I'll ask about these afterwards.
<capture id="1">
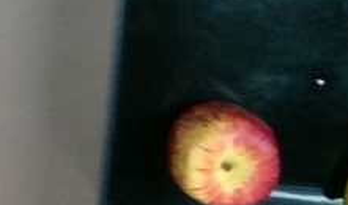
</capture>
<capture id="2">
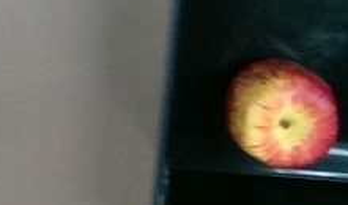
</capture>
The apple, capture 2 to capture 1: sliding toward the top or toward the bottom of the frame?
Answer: toward the bottom
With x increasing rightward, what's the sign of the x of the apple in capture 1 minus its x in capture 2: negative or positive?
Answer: negative
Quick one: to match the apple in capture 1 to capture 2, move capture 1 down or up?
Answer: up
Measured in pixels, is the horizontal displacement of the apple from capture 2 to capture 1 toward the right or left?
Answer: left
